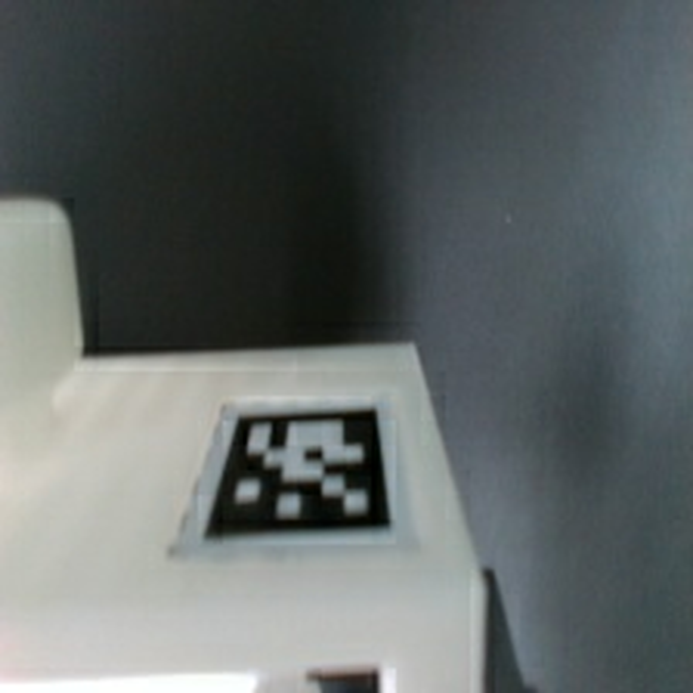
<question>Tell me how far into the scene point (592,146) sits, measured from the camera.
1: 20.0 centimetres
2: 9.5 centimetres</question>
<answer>2: 9.5 centimetres</answer>
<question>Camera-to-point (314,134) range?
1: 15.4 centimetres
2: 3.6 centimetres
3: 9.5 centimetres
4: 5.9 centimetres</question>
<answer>3: 9.5 centimetres</answer>
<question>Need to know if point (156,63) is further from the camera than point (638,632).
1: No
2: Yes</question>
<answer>1: No</answer>
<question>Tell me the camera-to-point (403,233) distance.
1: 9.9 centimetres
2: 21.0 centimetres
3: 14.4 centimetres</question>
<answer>1: 9.9 centimetres</answer>
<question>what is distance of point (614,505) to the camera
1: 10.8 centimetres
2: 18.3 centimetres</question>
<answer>1: 10.8 centimetres</answer>
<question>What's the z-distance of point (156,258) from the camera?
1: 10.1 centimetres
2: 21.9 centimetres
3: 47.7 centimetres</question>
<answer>1: 10.1 centimetres</answer>
